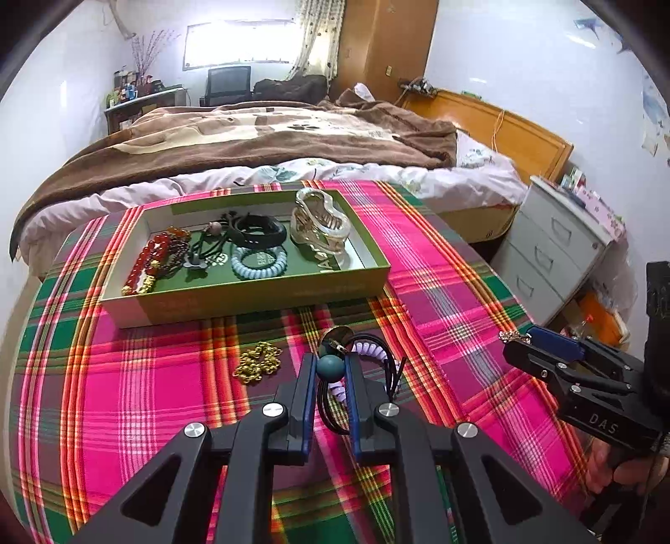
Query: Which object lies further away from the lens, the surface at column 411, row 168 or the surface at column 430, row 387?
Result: surface at column 411, row 168
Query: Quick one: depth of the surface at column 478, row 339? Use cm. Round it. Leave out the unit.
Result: 21
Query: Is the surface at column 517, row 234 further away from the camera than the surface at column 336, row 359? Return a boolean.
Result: True
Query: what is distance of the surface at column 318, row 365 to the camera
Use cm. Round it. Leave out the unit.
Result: 11
